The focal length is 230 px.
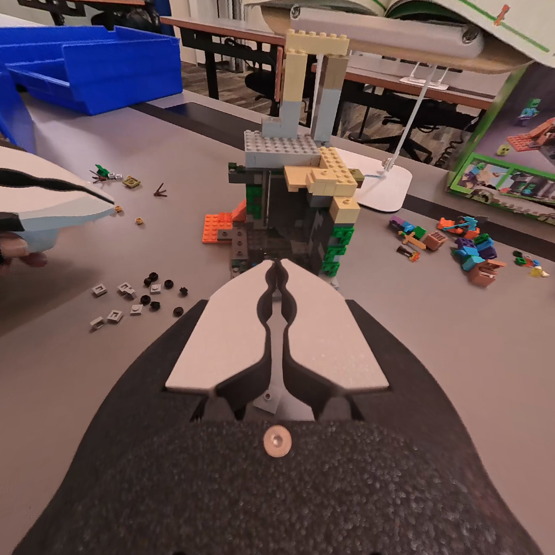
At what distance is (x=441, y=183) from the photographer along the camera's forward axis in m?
0.401

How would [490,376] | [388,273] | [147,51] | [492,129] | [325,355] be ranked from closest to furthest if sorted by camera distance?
[325,355] < [490,376] < [388,273] < [492,129] < [147,51]

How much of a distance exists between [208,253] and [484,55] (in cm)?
33.8

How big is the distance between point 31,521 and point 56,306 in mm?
138

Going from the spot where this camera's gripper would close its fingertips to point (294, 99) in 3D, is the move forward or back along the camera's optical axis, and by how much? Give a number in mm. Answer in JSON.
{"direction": "forward", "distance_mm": 49}

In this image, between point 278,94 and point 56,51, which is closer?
point 278,94

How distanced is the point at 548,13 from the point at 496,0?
4.4 cm

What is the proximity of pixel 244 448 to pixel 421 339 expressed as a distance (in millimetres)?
201

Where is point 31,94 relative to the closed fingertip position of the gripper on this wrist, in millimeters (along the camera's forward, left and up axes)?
(353, 527, 381)

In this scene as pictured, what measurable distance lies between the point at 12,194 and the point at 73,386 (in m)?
0.128

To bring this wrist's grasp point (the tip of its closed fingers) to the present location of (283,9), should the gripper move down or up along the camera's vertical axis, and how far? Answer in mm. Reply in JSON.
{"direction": "up", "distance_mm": 328}

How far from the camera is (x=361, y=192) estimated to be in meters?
0.348

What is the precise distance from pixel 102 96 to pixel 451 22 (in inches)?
22.89

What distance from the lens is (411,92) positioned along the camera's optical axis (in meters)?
1.167

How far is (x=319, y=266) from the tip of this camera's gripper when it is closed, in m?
0.079

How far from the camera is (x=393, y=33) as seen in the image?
0.241 meters

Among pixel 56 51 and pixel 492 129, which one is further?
pixel 56 51

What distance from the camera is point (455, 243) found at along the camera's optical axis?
0.291 metres

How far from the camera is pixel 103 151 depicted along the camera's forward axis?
376 millimetres

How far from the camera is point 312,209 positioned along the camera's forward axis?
0.226m

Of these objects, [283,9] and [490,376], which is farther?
[283,9]

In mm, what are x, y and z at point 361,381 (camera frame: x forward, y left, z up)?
(65, -23, -29)

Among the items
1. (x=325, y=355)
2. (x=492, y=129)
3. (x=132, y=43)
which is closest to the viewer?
(x=325, y=355)

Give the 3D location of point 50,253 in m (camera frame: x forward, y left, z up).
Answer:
(0.229, 0.223, 0.024)

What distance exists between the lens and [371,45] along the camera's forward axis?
26.4 cm

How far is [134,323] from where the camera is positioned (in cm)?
18.9

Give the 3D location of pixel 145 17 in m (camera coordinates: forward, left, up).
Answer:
(2.651, 1.503, 2.964)
